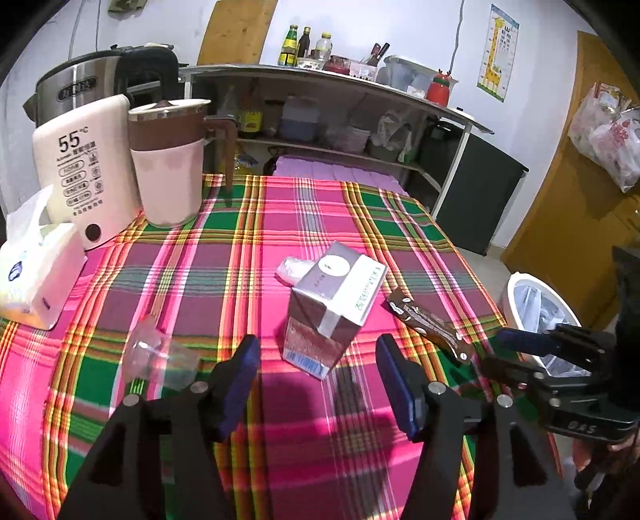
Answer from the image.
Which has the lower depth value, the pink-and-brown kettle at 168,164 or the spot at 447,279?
pink-and-brown kettle at 168,164
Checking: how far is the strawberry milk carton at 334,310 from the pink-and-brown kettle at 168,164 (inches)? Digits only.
8.2
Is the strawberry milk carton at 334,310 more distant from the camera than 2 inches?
yes
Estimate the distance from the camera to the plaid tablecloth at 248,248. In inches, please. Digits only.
9.2
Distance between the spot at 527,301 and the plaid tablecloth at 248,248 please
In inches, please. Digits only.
17.7
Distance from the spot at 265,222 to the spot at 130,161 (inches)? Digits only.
7.0
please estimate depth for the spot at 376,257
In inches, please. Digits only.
10.3
